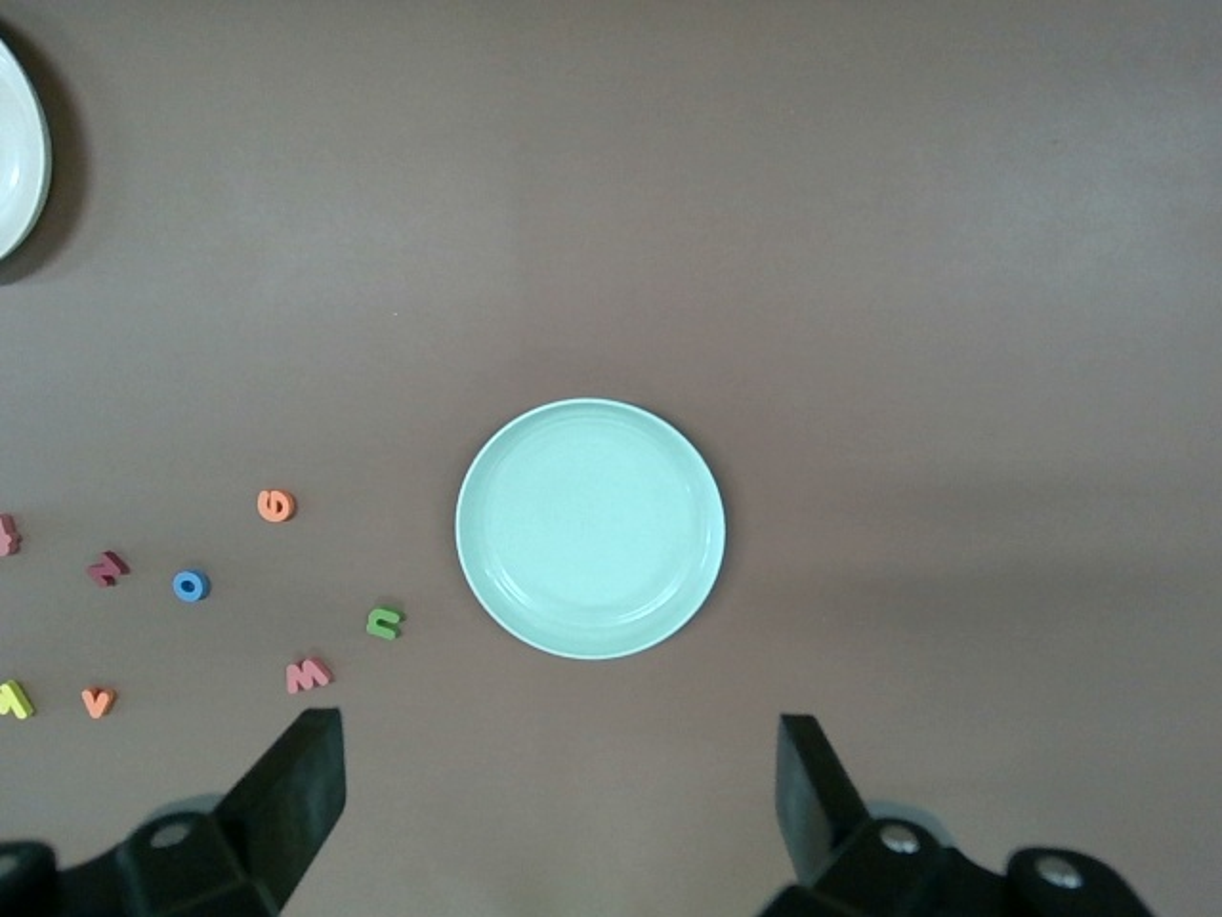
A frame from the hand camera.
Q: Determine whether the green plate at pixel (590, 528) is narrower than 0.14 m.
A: no
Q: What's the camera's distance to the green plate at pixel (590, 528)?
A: 56.4 cm from the camera.
